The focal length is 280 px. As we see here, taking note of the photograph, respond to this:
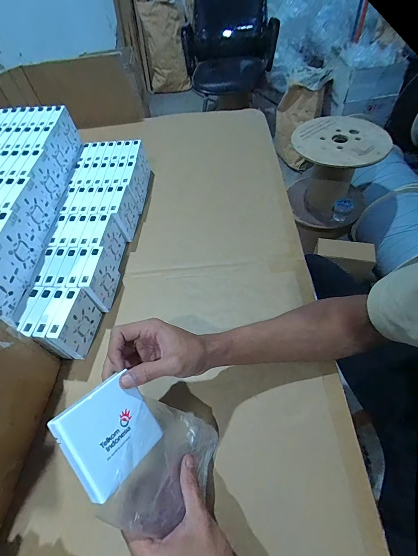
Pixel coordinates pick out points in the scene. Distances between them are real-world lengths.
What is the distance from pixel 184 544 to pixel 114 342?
0.206m

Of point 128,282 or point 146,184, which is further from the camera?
point 146,184

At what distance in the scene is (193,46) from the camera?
170.3 cm

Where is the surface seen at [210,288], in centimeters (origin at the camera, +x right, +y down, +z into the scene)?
(0.4, 2.0, 52.3)

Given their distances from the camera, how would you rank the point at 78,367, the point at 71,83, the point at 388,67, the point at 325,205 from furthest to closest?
the point at 388,67
the point at 325,205
the point at 71,83
the point at 78,367

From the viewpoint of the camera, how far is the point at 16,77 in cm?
80.0

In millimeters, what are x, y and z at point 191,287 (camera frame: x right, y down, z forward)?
(-33, 19, 529)

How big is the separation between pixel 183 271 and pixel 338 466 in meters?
0.383

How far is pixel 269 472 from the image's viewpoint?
1.192ft

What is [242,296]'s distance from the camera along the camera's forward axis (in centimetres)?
50.7

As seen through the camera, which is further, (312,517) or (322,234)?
(322,234)

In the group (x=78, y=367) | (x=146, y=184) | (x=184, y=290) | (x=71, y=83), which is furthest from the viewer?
(x=71, y=83)

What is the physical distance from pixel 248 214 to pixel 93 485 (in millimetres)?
526

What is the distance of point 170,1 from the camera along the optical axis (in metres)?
2.123

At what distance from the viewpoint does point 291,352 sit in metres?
0.387

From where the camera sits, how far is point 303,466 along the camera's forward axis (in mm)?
364

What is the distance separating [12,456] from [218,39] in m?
2.221

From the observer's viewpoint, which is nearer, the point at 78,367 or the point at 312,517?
the point at 312,517

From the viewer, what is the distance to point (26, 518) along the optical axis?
35.2 cm

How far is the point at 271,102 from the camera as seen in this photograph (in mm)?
2331

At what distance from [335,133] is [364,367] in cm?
91.3

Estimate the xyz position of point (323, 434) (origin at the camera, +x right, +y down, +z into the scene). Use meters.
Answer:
(0.154, 0.211, 0.379)

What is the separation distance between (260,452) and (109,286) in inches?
14.11
